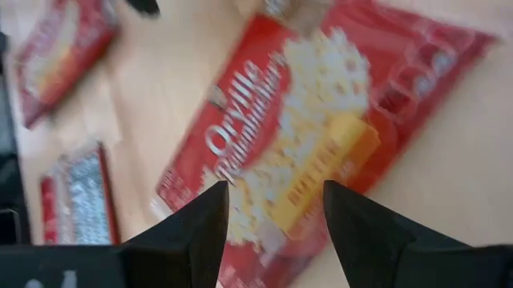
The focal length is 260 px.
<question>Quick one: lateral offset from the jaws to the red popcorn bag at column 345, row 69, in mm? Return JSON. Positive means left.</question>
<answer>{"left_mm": -29}</answer>
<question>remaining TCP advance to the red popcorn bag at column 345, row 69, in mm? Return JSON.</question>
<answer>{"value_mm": 22}</answer>
